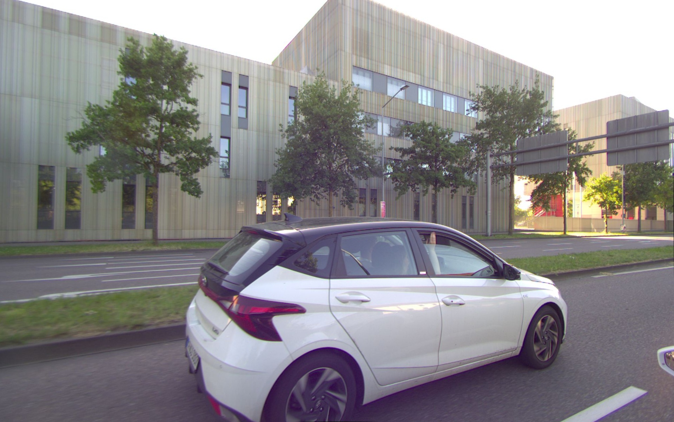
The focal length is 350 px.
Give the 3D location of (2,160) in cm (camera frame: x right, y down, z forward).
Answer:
(-1916, -288, 1962)

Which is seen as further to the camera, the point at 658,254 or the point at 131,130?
the point at 131,130

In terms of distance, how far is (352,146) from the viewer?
66.1 feet

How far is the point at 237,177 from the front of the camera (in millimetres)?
26520

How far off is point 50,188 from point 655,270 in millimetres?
32923

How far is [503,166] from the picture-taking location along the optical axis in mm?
35435

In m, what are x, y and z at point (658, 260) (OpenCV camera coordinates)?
(10.78, 1.53, 11.70)

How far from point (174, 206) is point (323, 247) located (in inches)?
970

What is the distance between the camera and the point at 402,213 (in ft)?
116

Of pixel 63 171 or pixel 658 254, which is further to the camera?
pixel 63 171

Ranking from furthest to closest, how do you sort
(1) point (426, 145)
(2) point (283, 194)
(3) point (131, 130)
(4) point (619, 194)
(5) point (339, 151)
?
(4) point (619, 194)
(1) point (426, 145)
(2) point (283, 194)
(5) point (339, 151)
(3) point (131, 130)

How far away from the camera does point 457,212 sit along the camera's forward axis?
3967cm

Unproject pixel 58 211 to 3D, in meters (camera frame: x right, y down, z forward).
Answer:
(-17.01, -0.14, 20.90)

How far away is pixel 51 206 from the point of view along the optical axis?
2066 centimetres

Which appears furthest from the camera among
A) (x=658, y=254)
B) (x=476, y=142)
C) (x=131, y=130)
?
(x=476, y=142)

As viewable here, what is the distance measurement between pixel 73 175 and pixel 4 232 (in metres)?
4.55

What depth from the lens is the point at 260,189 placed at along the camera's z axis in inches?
1091

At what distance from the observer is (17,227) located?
65.5ft

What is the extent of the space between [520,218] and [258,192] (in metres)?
36.0

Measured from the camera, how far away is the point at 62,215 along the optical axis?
20981 millimetres

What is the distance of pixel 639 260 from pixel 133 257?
17.3 metres

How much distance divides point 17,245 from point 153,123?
27.9 ft

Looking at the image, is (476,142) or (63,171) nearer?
(63,171)
